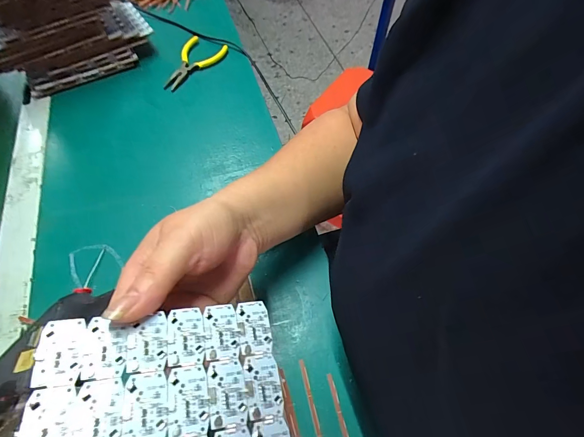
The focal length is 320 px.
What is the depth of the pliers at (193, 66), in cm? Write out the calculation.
Edges: (164, 87), (228, 46)
True size across the line of sight ≈ 12.0 cm
Size in the image = √((228 − 164)² + (87 − 46)²) = 76 px
Depth = focal length × true size / size in the image = 320 × 12.0 / 76 = 50.5 cm
